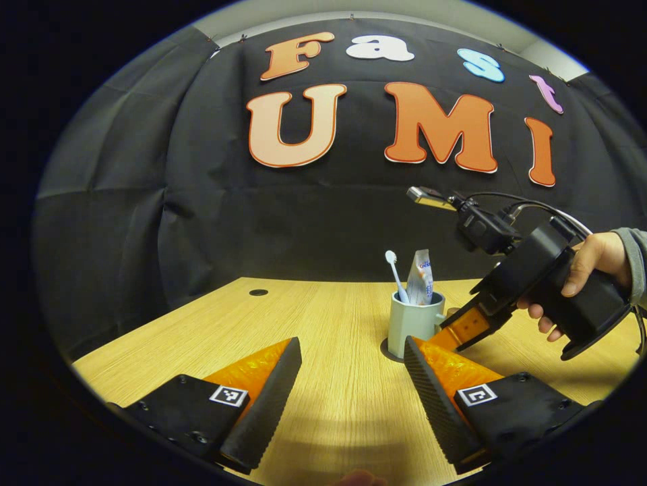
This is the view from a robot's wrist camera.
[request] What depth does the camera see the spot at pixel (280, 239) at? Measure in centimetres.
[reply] Approximately 67.6 cm
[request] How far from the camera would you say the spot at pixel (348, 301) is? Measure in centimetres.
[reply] Approximately 54.9 cm
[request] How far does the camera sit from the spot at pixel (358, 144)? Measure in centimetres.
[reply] Approximately 55.3 cm
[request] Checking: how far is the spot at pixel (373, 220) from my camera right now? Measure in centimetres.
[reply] Approximately 62.0 cm
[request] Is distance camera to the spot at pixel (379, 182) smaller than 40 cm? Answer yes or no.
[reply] No
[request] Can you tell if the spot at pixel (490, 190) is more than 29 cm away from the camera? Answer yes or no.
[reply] Yes
